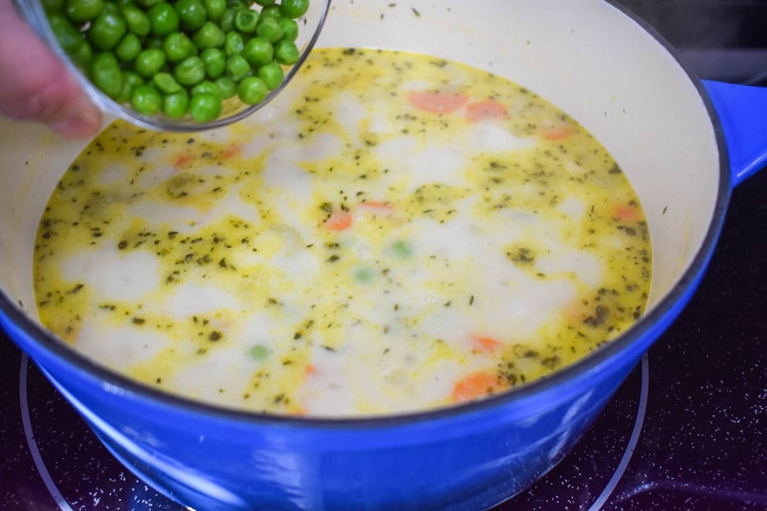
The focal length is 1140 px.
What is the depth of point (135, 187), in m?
0.44
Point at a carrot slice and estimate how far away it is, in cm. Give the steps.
Pixel: (437, 101)
Opposite edges: (407, 99), (465, 103)
Size in the image = √((465 − 407)² + (103 − 99)²) = 58 px
Real size ≈ 2.5 cm
Distance from the camera = focal length × real size / size in the image = 1140 × 2.5 / 58 = 49.1 cm
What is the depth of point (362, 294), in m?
0.41
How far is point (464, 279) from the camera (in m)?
0.41
